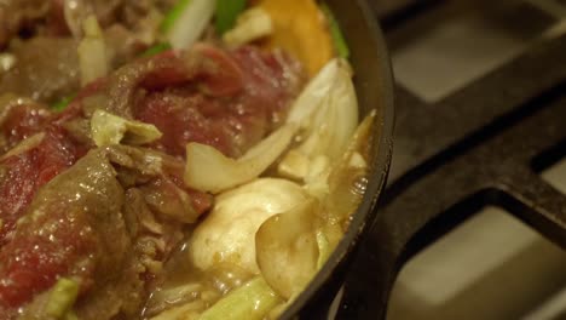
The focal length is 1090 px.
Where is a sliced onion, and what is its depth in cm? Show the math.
Pixel: (323, 119)
Opposite edges: (298, 178), (346, 62)
Apparent size = sqrt((346 - 298)^2 + (178 - 62)^2) = 126 px
Physical size: about 4.9 cm
Depth = focal length * physical size / apparent size = 1090 * 4.9 / 126 = 42.4 cm
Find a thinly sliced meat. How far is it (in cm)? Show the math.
Pixel: (220, 101)
Opposite edges: (138, 118), (300, 76)
Apparent size = sqrt((300 - 138)^2 + (118 - 76)^2) = 167 px
Physical size: about 6.6 cm
Depth = focal length * physical size / apparent size = 1090 * 6.6 / 167 = 43.1 cm
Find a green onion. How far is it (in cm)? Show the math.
Pixel: (336, 33)
Opposite edges: (324, 4), (346, 58)
Apparent size = sqrt((346 - 324)^2 + (58 - 4)^2) = 58 px
Physical size: about 2.4 cm
Depth = focal length * physical size / apparent size = 1090 * 2.4 / 58 = 45.1 cm
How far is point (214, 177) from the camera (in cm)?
39.6
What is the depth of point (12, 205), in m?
0.380
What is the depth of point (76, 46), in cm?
44.8
